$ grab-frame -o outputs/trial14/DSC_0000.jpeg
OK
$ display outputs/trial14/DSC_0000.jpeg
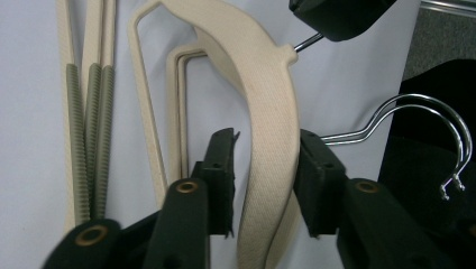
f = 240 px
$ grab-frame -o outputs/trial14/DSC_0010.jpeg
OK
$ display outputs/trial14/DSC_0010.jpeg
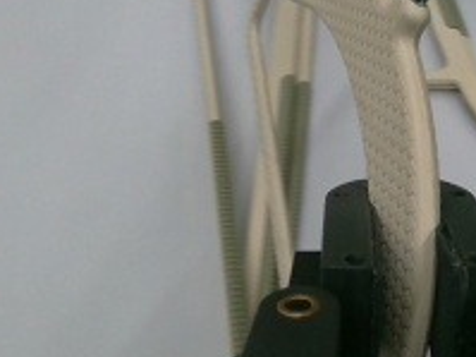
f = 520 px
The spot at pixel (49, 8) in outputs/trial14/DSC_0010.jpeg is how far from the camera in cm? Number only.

30.5

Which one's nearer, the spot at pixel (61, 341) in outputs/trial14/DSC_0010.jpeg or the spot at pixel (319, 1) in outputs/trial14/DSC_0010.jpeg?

spot at pixel (319, 1) in outputs/trial14/DSC_0010.jpeg

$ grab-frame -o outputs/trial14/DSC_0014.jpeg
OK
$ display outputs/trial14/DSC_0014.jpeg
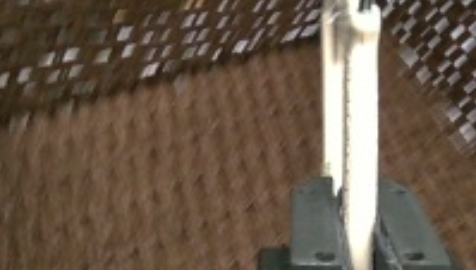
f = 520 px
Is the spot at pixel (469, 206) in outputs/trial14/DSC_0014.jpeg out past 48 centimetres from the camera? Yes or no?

No

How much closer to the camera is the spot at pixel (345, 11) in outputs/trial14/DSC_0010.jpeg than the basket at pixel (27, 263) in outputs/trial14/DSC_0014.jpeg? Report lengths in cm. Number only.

15.1

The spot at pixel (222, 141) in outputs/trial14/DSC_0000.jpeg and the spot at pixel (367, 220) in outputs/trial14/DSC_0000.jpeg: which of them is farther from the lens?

spot at pixel (222, 141) in outputs/trial14/DSC_0000.jpeg

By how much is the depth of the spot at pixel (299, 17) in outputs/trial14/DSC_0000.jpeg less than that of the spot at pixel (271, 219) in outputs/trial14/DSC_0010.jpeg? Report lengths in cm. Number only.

12.9

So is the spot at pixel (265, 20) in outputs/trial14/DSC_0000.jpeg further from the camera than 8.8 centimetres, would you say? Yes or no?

Yes

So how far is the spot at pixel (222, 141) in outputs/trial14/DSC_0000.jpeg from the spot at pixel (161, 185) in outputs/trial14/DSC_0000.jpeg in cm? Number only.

6.2

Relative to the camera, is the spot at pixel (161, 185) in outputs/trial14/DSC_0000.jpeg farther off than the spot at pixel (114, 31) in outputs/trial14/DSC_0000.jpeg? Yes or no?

No

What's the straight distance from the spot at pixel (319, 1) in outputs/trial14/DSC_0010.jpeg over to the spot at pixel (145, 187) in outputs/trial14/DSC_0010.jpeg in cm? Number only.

14.0

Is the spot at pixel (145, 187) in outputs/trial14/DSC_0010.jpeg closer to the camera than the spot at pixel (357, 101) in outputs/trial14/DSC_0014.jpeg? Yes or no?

No

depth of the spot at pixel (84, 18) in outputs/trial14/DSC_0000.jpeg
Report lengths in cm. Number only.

18.6

